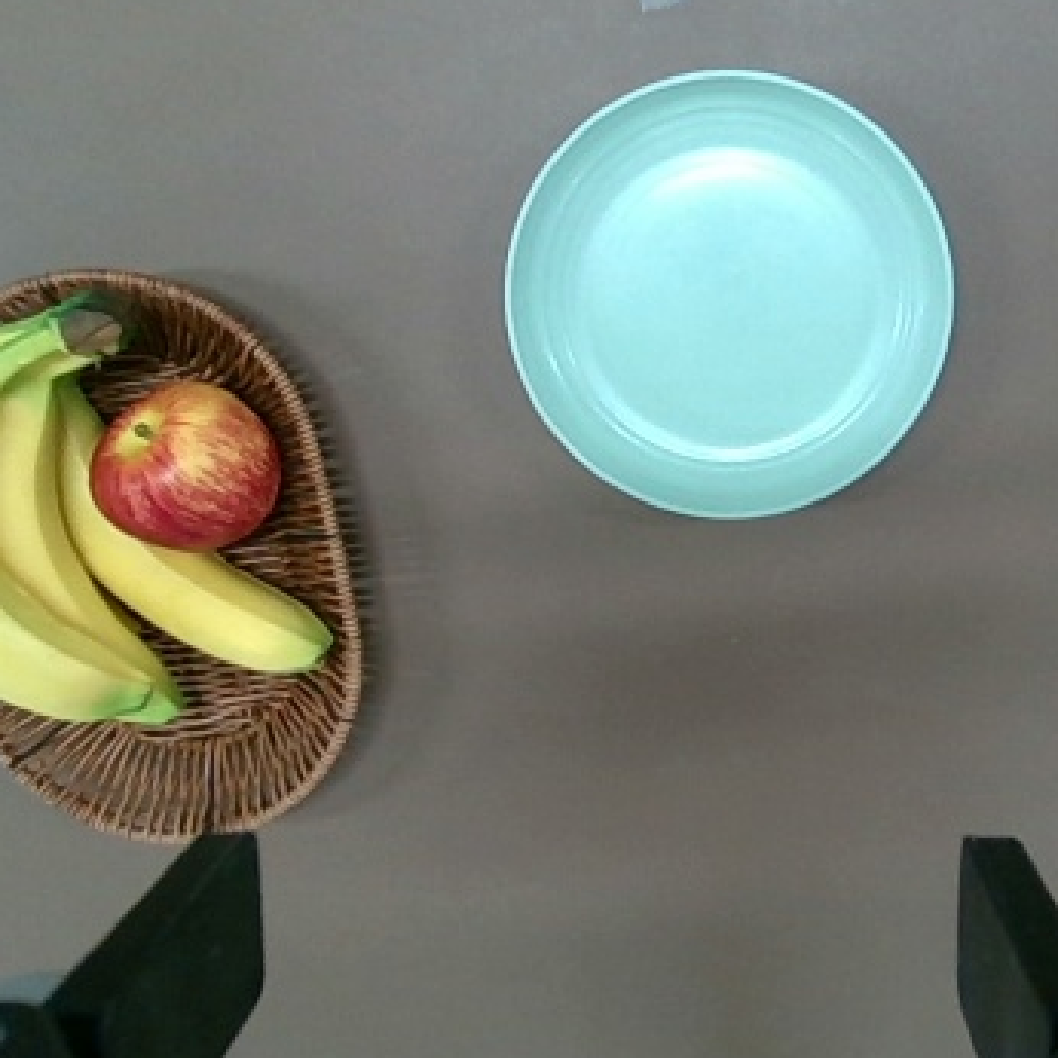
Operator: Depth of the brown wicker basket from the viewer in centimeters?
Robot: 57.6
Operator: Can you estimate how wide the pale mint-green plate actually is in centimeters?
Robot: 19.7
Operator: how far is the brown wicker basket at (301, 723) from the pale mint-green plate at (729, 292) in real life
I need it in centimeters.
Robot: 29.4
